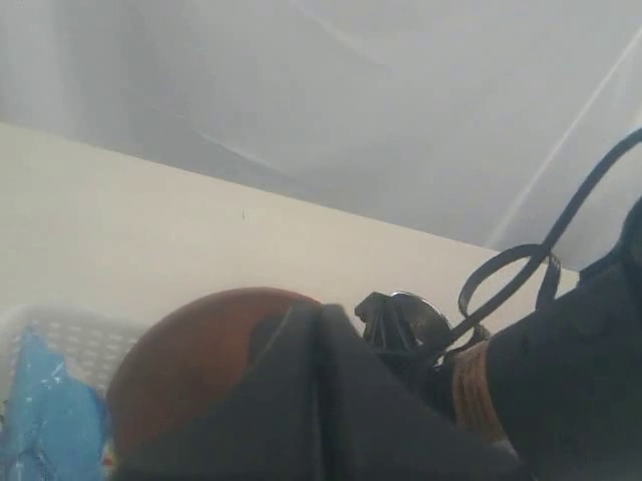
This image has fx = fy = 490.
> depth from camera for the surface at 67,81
Around 58.8 cm.
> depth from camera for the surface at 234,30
Around 62.1 cm.
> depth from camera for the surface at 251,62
Around 65.4 cm.
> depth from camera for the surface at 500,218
Around 103.3 cm.
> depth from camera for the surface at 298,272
Around 58.3 cm.
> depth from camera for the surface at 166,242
Around 52.0 cm.
